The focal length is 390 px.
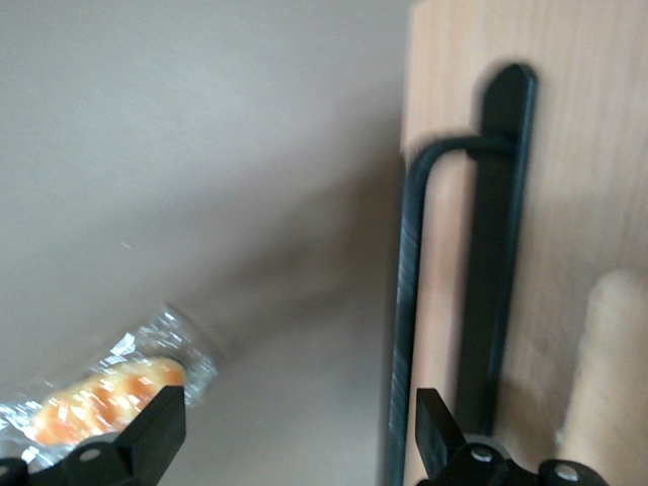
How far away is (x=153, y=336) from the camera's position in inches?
13.91

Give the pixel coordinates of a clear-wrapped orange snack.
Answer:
[106, 389]

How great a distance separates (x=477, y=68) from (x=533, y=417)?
0.119 meters

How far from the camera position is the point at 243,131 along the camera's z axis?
0.329 metres

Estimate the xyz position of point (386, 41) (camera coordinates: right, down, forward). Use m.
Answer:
(0.051, -0.178, 0.336)

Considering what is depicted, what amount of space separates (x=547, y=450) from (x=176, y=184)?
1.006ft

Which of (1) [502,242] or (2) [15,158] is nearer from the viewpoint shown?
(1) [502,242]

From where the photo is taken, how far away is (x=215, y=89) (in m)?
0.317

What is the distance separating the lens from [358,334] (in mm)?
400

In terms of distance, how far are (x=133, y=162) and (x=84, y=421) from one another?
0.227 metres

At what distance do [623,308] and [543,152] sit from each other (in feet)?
0.161

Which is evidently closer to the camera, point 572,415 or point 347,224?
point 572,415

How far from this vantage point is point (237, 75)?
0.318 meters

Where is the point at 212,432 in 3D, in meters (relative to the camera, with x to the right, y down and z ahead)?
(-0.114, 0.183, 0.387)

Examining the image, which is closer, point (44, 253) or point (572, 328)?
point (572, 328)

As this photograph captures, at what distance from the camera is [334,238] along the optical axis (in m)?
0.371

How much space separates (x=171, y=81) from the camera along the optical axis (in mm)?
309

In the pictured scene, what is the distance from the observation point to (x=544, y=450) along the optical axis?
12.6 cm
